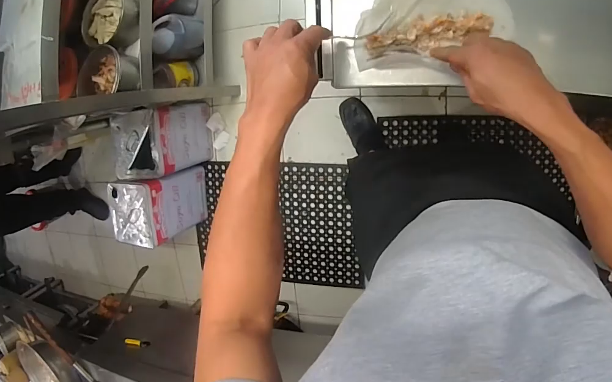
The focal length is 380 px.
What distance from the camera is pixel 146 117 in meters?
1.160

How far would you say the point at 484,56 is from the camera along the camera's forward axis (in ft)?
1.039

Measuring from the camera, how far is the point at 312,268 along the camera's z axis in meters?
0.712

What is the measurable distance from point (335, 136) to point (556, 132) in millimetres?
1036

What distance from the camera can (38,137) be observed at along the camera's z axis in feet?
3.073

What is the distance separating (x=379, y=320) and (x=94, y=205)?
6.120 ft

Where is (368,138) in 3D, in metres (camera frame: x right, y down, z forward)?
(0.209, -0.178, 1.256)

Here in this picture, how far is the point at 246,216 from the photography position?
1.214 ft

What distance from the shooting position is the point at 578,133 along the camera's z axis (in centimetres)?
27.4

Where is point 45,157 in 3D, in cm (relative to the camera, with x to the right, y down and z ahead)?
(-91.6, -12.4, 106.6)

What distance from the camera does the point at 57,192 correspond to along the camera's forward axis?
1.667 metres

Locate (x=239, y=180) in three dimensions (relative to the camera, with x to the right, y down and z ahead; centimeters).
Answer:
(-6.9, -1.1, 38.1)

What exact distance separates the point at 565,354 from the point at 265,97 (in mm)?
351

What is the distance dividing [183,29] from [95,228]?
1286 millimetres

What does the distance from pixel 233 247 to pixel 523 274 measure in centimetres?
26.4

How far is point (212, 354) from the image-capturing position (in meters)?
0.313

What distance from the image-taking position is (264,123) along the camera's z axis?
0.386 metres
